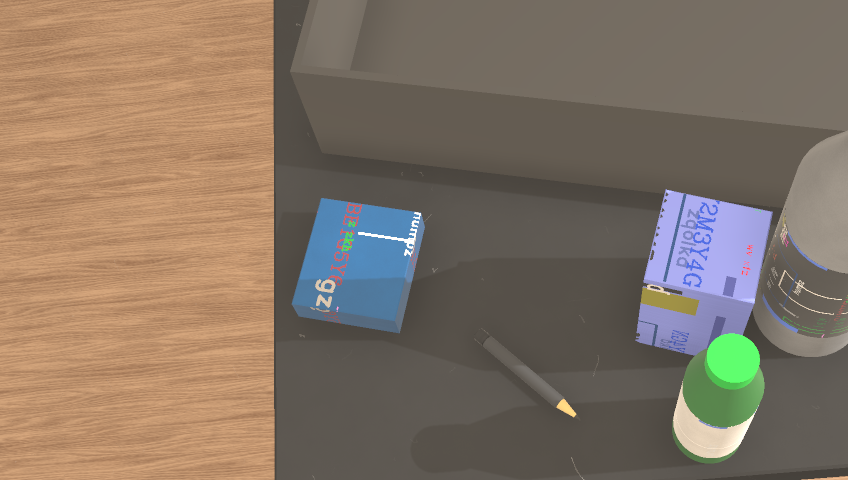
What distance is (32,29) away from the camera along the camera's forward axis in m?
2.001

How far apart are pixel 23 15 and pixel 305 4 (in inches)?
45.70

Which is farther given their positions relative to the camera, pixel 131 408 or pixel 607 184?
pixel 131 408

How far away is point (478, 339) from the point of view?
34.24 inches

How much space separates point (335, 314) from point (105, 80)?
119.6 centimetres

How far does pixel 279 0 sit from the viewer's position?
1026 millimetres

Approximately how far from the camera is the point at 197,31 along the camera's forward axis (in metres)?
1.961

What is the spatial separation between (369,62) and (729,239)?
35.9 centimetres

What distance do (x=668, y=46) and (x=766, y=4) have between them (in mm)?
88

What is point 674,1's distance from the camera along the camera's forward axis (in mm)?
977

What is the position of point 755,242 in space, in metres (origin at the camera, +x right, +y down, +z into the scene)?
(0.209, 0.002, 0.758)

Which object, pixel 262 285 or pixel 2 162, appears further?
pixel 2 162

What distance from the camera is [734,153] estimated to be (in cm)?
83.5

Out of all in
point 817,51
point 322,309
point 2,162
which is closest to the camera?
point 322,309

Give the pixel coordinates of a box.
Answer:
(701,272)

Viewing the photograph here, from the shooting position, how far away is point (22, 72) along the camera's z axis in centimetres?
196.7

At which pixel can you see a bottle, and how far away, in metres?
(718, 399), 0.714 metres

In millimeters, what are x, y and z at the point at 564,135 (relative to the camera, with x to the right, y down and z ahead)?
(100, -75, 858)

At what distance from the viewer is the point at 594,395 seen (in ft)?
2.791
